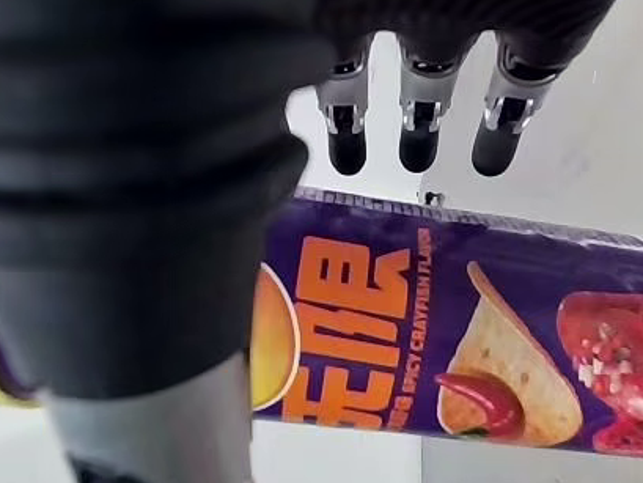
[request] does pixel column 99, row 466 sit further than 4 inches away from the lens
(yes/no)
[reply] no
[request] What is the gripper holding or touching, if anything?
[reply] The gripper doesn't appear to be holding anything, though its large dark thumb blocks part of the view.
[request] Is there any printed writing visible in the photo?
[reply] Yes, there is printed writing in view.
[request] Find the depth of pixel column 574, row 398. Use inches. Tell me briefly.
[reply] That's 4.1 inches.
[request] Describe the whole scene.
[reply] A black and grey robotic hand reaches over a white surface, with a large blurry part of it on the left and three fingertips at the top. Below the fingertips lies a purple snack package with orange lettering and pictures of a chip, a red chili pepper and red crayfish.
